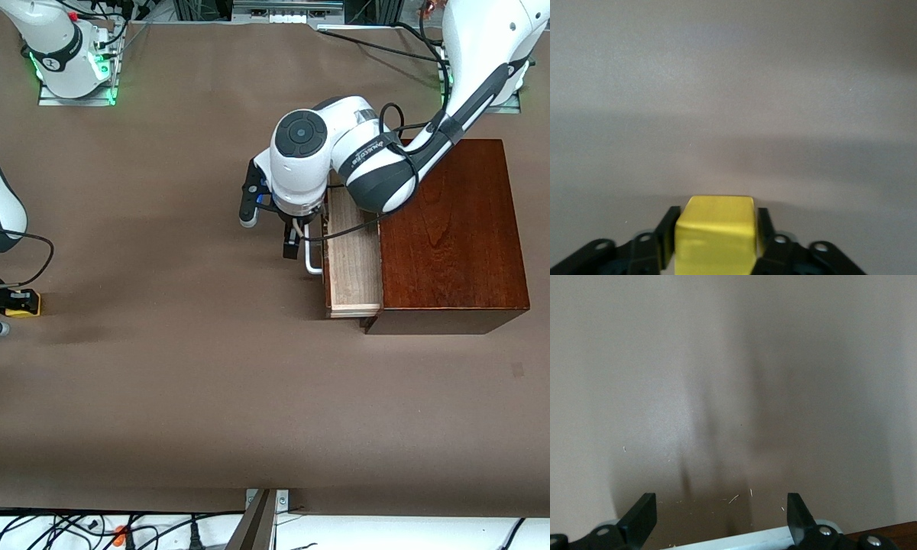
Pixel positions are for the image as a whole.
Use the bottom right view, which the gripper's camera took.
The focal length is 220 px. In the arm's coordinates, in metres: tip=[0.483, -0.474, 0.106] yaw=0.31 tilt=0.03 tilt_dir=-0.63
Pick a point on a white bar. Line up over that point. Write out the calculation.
White bar: pixel (750, 539)
Spot straight below the gripper: (725, 454)
Gap right in the image ≈ 0.021 m
Gap up in the image ≈ -0.020 m
Image right, in the arm's axes = (cos(yaw), sin(yaw)) = (cos(0.31), sin(0.31)) = (0.952, 0.305)
Image up, in the arm's axes = (-sin(yaw), cos(yaw)) = (-0.305, 0.952)
Move = gap right * image right + gap up * image up = 0.021 * (0.952, 0.305) + (-0.020) * (-0.305, 0.952) = (0.026, -0.013) m
New position = tip + move = (0.483, -0.474) + (0.026, -0.013) = (0.509, -0.487) m
Length of the move = sqrt(0.026^2 + (-0.013)^2) = 0.029 m
Lined up already (within 0.02 m)? 0.029 >= 0.02, so no
